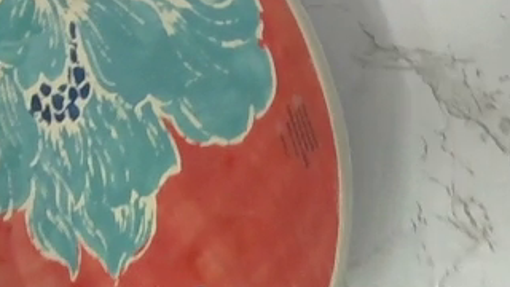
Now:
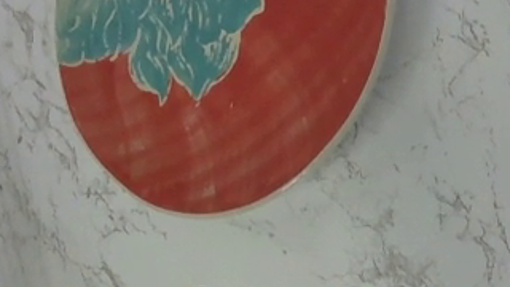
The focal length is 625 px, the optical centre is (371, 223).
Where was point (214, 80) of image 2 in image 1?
[132, 255]
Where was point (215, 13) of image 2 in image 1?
[121, 168]
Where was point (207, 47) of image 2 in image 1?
[118, 211]
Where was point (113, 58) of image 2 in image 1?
[7, 216]
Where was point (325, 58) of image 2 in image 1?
[267, 249]
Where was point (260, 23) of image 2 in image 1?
[178, 186]
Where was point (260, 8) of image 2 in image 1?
[176, 167]
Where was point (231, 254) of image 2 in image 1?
out of view
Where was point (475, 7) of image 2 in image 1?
[470, 178]
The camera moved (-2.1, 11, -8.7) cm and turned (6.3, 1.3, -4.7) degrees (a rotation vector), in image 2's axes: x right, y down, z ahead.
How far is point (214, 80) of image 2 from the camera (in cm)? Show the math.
Same point in image 1: (132, 255)
Lens distortion: small
Corrected for the turn = (132, 255) rotated by (-6.3, -1.3, 4.7) degrees = (108, 304)
Shift in y = 304 − 80 = 224 px
Pixels from centre = 304 − 223 = 81 px
Depth = (focal length × move down − pixels from centre × move ahead) ÷ shift = (625 × 11 − 81 × (-8.7)) ÷ 224 = (6875 − (-704.7)) ÷ 224 = 7579.7 ÷ 224 = 33.8 cm
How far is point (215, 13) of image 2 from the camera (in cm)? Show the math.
Same point in image 1: (121, 168)
Lens distortion: small
Corrected for the turn = (121, 168) rotated by (-6.3, -1.3, 4.7) degrees = (108, 216)
Shift in y = 216 − 13 = 203 px
Pixels from centre = 216 − 223 = -7 px
Depth = (focal length × move down − pixels from centre × move ahead) ÷ shift = (625 × 11 − (-7) × (-8.7)) ÷ 203 = (6875 − 60.9) ÷ 203 = 6814.1 ÷ 203 = 33.6 cm
